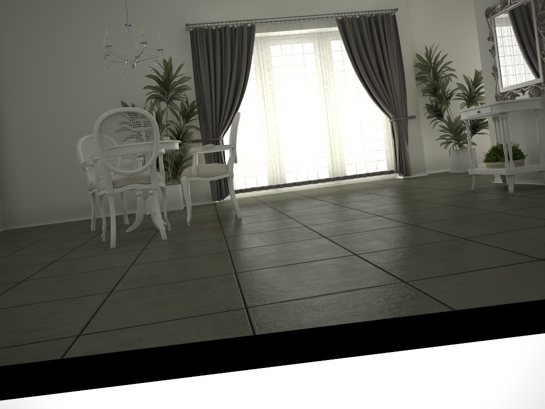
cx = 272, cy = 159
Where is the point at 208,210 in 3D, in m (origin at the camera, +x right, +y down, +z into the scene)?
(-0.80, 0.63, 5.94)

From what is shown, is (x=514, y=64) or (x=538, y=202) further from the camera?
(x=514, y=64)

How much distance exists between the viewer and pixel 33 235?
5392 mm

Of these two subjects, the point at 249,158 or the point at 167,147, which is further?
the point at 249,158

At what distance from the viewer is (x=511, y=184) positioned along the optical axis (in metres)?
4.12

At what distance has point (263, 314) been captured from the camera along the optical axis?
5.31 feet

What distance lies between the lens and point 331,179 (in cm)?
730

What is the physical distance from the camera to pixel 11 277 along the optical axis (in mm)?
2879

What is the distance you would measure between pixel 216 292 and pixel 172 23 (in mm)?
5848

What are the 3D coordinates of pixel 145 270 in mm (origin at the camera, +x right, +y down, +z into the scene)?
(-707, 614, 2619)

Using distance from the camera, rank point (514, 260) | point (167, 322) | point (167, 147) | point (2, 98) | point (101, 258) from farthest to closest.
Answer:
point (2, 98) > point (167, 147) > point (101, 258) > point (514, 260) > point (167, 322)

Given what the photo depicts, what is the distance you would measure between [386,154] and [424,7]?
2676 mm

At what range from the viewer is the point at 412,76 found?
7.59m

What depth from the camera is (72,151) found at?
681cm

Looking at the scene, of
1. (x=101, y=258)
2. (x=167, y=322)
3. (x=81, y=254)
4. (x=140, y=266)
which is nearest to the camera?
(x=167, y=322)

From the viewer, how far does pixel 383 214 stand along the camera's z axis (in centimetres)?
368

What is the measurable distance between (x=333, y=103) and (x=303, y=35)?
45.4 inches

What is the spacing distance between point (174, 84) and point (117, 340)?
5.15 metres

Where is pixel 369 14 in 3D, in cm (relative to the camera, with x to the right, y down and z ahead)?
(150, -225, 727)

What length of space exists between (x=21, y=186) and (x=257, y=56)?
3.90 m

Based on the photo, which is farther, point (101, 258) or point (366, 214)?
point (366, 214)

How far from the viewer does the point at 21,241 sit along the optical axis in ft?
16.0

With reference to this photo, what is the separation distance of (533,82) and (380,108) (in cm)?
303
